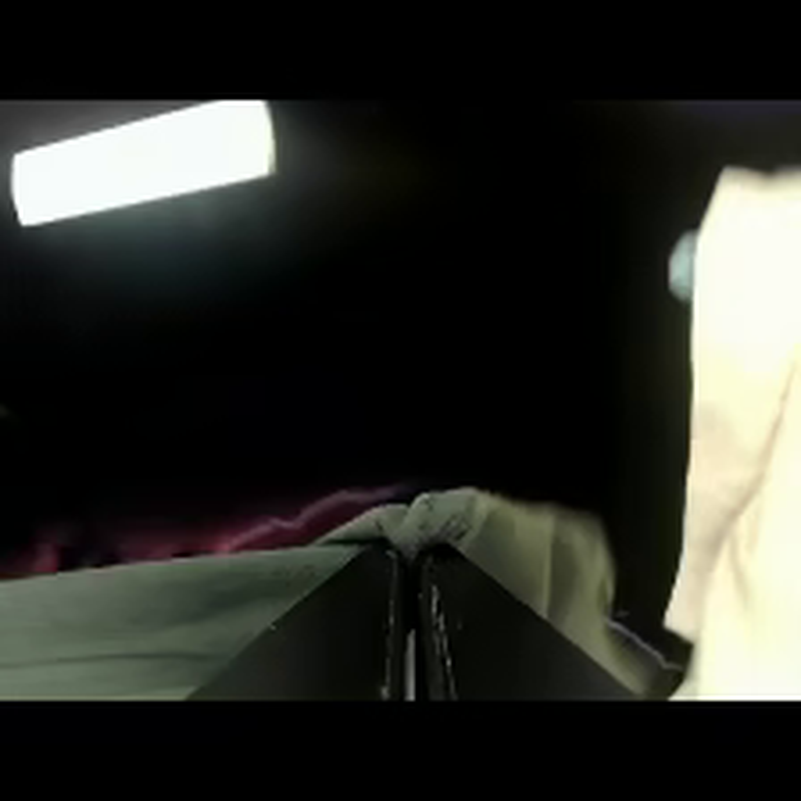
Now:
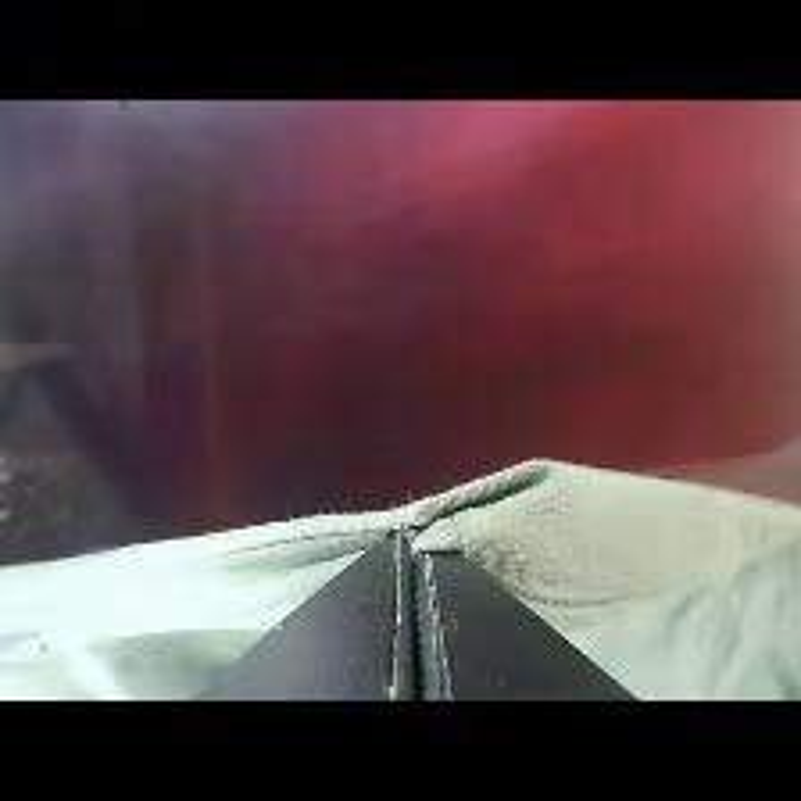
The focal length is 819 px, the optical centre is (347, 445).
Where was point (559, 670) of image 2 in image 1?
on the gripper
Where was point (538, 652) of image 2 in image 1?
on the gripper
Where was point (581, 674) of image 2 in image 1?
on the gripper
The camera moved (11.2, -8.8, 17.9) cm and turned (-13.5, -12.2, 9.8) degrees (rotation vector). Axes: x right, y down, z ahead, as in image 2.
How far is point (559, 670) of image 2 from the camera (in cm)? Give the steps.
Same point in image 1: it moves with the camera, so can't triangulate
Depth ≈ 10.9 cm
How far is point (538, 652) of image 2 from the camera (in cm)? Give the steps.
Same point in image 1: it moves with the camera, so can't triangulate
Depth ≈ 11.5 cm
